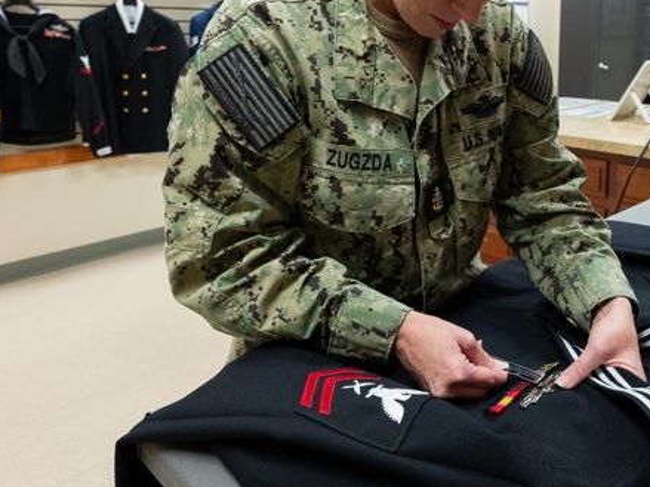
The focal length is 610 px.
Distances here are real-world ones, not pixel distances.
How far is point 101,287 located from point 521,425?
3479 millimetres

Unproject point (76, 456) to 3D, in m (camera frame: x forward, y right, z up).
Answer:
(2.35, -0.74, -0.65)

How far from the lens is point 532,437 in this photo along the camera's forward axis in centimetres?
54

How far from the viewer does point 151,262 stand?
13.5 feet

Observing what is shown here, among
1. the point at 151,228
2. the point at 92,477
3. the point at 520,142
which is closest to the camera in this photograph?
the point at 520,142

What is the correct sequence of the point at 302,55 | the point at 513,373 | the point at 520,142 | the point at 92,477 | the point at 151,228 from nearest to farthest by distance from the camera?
1. the point at 513,373
2. the point at 302,55
3. the point at 520,142
4. the point at 92,477
5. the point at 151,228

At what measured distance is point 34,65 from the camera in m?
3.61

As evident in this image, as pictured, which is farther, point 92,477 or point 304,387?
point 92,477

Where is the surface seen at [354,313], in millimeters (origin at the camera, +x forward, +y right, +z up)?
(722, 42, -75)

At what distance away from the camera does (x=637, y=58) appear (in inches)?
175

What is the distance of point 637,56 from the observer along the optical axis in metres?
4.46

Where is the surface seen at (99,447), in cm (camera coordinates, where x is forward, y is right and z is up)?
(238, -68, -64)

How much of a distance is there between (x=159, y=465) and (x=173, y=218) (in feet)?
0.86

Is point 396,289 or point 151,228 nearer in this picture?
point 396,289

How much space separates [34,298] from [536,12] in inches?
204

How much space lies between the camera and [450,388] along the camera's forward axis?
2.11 ft

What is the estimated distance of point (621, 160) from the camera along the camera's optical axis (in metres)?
2.13

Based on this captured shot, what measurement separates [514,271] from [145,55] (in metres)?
3.44

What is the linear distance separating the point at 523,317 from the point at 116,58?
3.59 meters

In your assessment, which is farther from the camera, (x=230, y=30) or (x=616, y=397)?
(x=230, y=30)

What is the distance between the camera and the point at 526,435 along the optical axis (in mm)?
538

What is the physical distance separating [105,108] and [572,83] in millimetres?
3601

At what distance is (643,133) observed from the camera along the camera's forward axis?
88.3 inches
